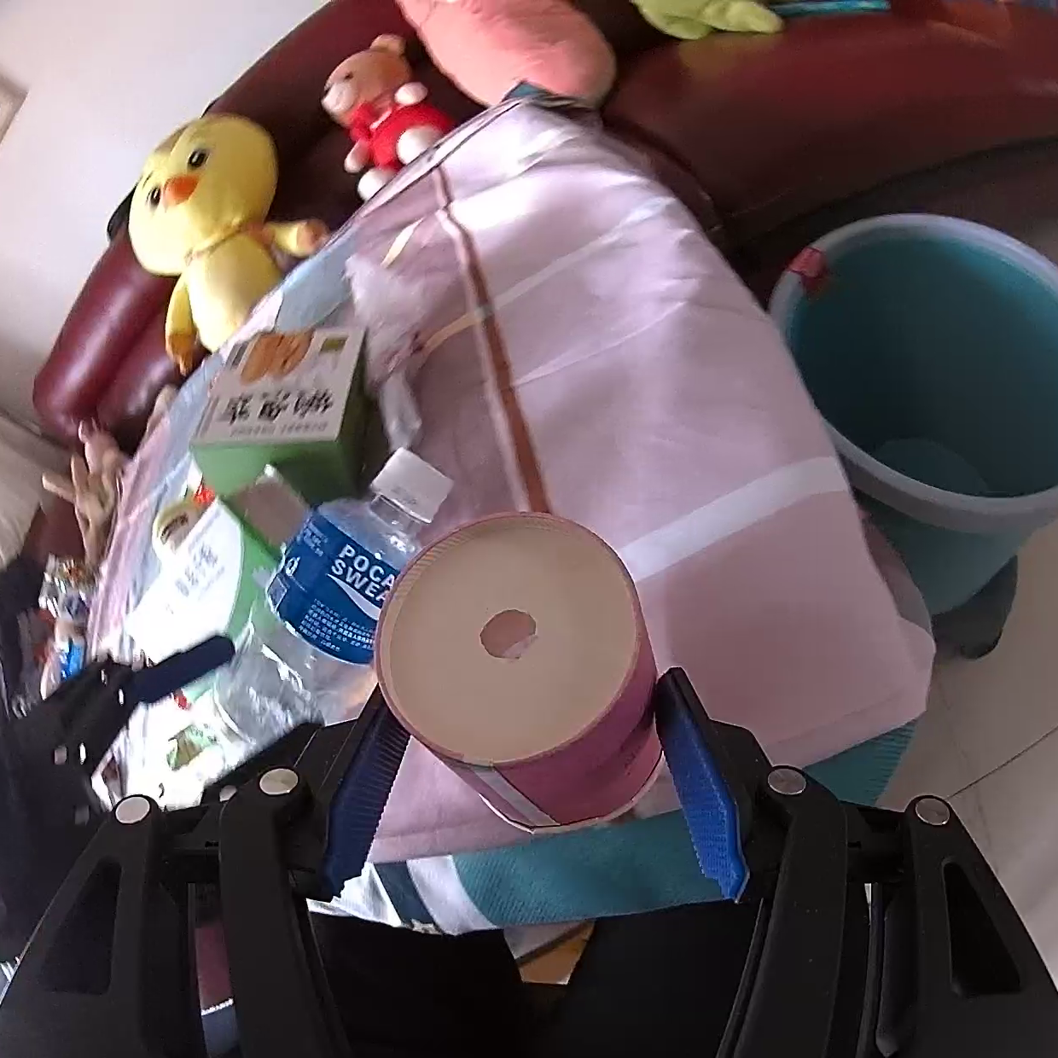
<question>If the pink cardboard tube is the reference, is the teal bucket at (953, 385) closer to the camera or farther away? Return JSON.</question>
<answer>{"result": "farther"}</answer>
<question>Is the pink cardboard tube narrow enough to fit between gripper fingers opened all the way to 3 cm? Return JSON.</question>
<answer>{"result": false}</answer>
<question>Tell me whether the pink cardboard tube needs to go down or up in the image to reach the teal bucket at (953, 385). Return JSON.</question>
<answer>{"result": "up"}</answer>
